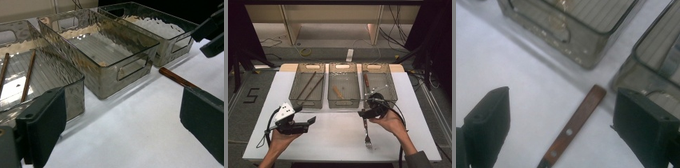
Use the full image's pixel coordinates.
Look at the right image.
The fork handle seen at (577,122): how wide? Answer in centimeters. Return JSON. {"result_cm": 1.4}
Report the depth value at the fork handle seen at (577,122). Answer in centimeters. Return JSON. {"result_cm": 18.2}
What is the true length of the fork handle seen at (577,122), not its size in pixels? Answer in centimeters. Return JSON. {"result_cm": 9.6}
